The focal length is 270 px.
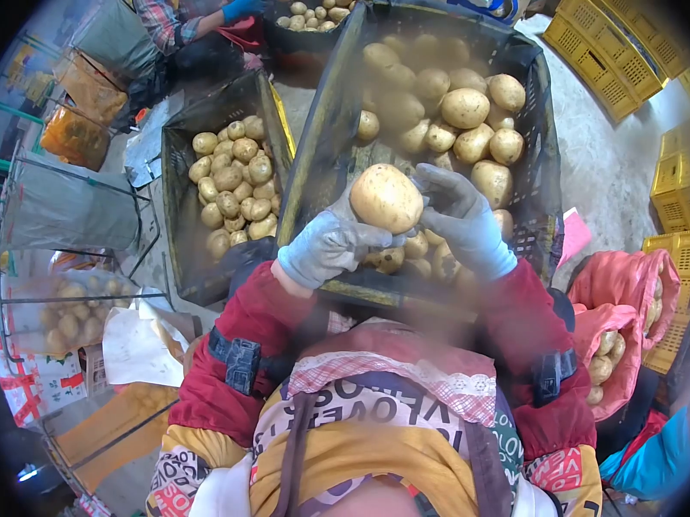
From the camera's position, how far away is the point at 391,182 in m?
0.266

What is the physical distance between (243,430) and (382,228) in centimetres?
26.4

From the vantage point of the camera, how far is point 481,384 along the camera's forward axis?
235 millimetres

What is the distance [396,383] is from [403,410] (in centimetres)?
3.4

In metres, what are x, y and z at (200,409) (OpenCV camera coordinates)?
(-0.148, 0.152, 0.206)

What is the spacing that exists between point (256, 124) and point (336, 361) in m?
0.756

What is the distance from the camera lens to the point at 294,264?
0.292 meters

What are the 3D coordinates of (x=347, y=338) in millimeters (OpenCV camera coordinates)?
(3, 109, 347)

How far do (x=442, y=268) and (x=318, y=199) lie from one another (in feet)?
0.836

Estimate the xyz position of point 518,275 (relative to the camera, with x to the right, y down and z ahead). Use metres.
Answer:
(0.201, 0.019, 0.260)

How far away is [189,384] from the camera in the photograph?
0.256 meters

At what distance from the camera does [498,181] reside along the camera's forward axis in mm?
402

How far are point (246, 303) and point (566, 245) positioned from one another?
89.0 centimetres

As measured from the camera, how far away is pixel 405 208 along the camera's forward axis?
0.268m

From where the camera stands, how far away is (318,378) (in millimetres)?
252

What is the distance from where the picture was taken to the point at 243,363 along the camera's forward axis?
26.3 centimetres

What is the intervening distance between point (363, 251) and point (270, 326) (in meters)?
0.144

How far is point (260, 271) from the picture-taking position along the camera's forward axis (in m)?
0.308
